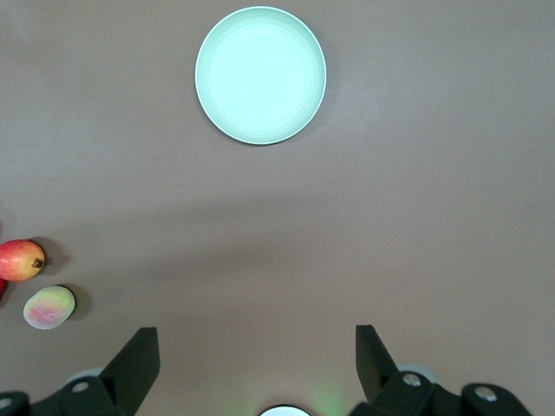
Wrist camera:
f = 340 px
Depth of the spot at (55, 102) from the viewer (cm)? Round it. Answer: Approximately 60 cm
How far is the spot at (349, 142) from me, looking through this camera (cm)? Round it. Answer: Approximately 60 cm
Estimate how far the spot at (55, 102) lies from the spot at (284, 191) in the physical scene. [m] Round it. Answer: Approximately 0.45 m
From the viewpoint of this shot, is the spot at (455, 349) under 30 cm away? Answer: No
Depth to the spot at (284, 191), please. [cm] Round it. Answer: Approximately 62 cm
